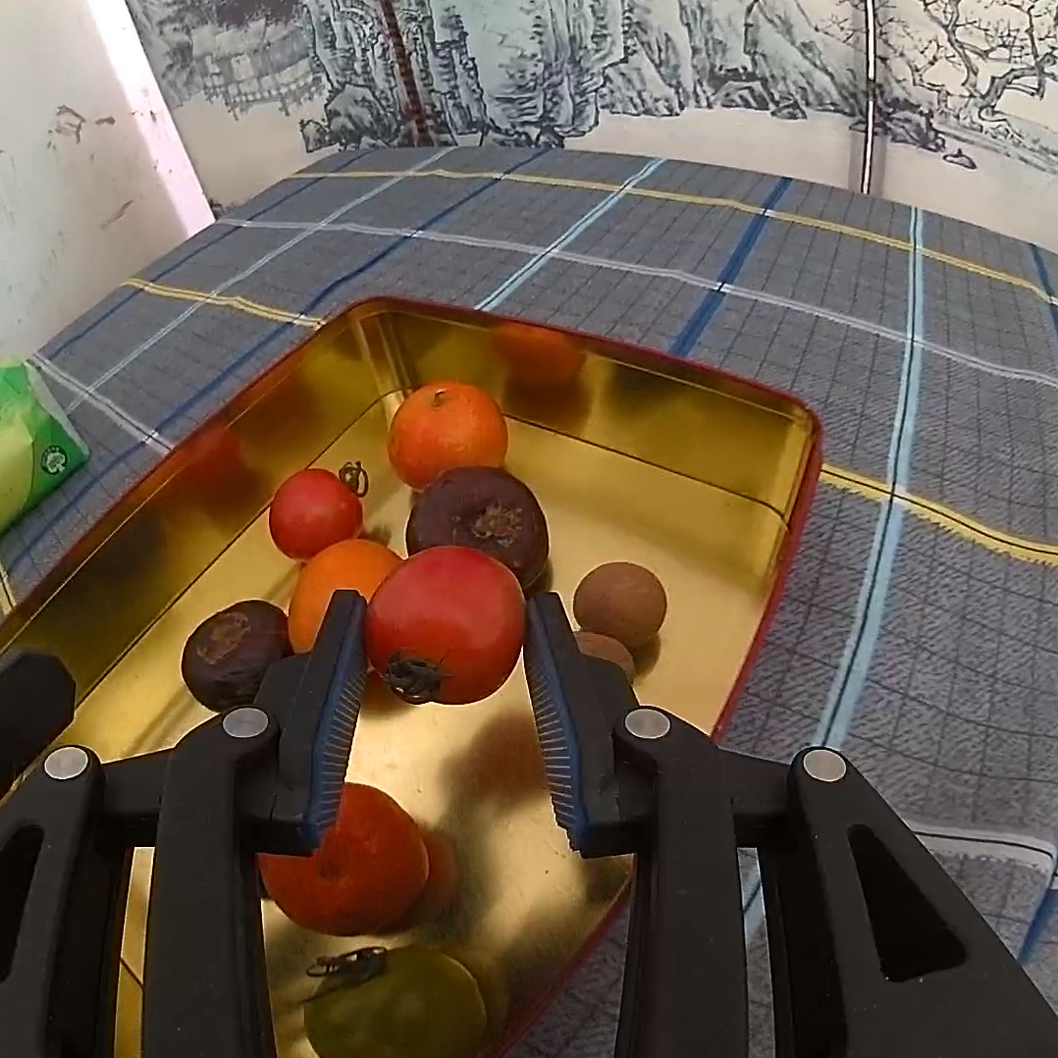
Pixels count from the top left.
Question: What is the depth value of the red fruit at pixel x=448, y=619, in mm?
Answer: 105

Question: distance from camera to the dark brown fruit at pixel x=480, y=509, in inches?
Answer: 6.7

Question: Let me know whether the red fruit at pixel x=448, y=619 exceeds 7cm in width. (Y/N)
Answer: N

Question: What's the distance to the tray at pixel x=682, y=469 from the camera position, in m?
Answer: 0.194

